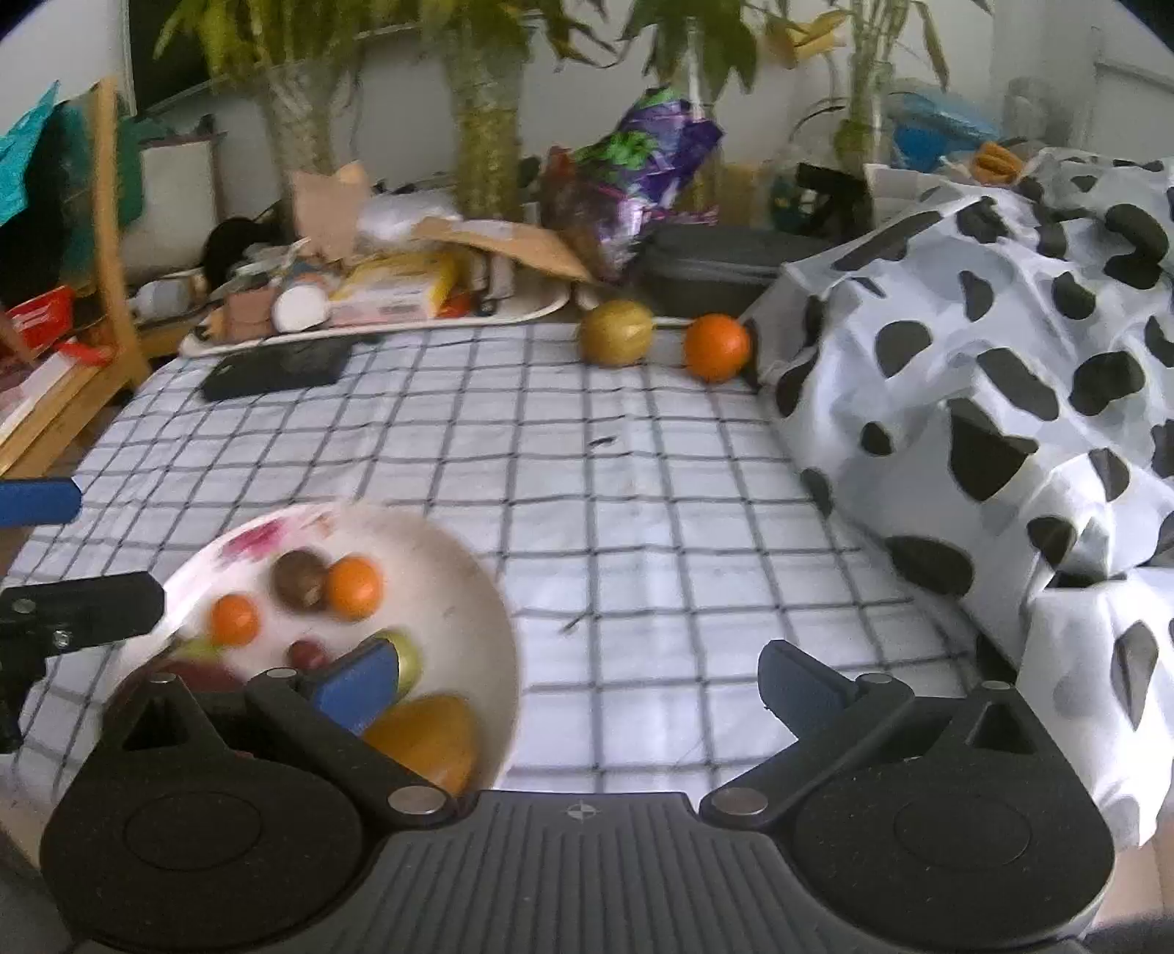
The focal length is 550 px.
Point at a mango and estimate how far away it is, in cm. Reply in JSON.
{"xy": [430, 738], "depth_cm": 17.1}
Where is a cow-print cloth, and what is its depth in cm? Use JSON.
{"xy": [990, 352], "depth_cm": 29.7}
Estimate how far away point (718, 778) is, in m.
0.198
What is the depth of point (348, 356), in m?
0.439
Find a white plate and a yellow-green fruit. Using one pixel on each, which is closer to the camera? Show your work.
White plate: pixel (456, 579), depth ≈ 24.6 cm
Yellow-green fruit: pixel (614, 332), depth ≈ 39.1 cm
Comparison: 24.6 < 39.1
Closer to the camera: white plate
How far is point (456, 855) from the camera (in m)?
0.047
